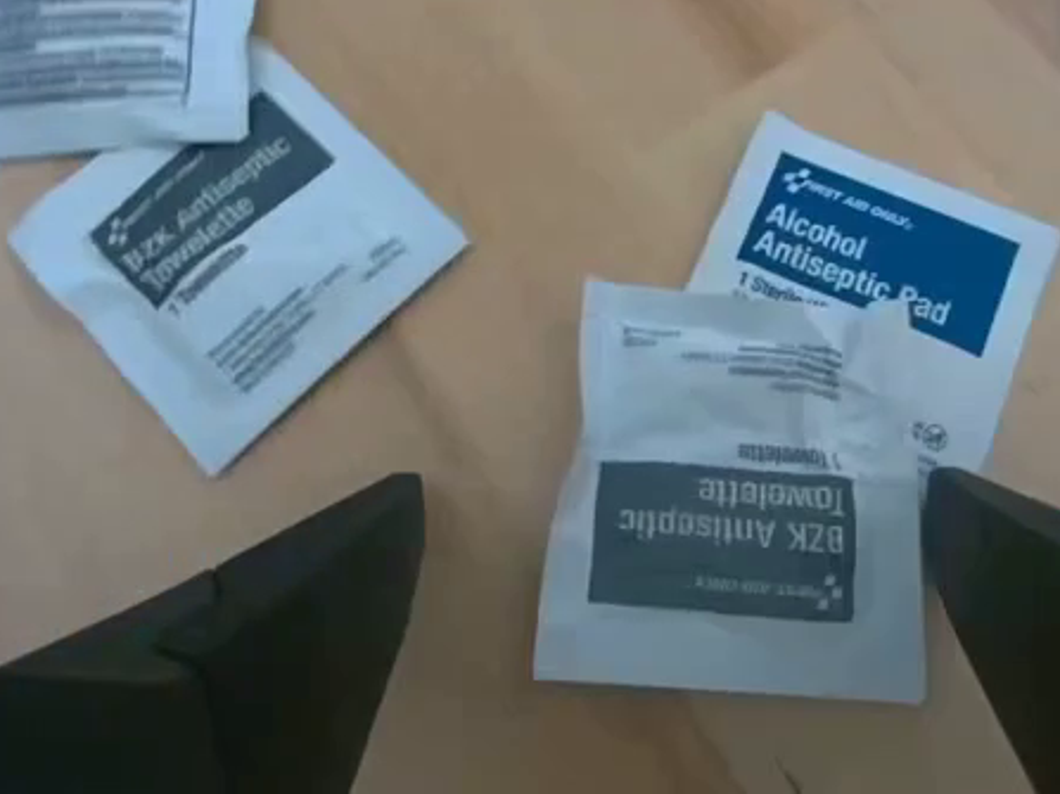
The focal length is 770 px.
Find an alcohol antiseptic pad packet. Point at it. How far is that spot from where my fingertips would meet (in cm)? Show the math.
Where the fingertips would meet: pixel (682, 501), depth ≈ 10.9 cm
Alcohol antiseptic pad packet: pixel (899, 235), depth ≈ 12.0 cm
Forward = object depth - fingertip depth = 12.0 - 10.9 = 1.1 cm
Right of the fingertips ≈ 3.5 cm
Down from the fingertips ≈ -4.0 cm
Total distance = sqrt(forward^2 + right^2 + down^2) = sqrt(1.1^2 + 3.5^2 + (-4.0)^2) = 5.4 cm
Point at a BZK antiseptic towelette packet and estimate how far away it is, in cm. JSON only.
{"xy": [726, 503], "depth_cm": 11.0}
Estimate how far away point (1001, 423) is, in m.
0.113
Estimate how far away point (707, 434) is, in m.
0.114
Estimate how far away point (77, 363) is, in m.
0.119
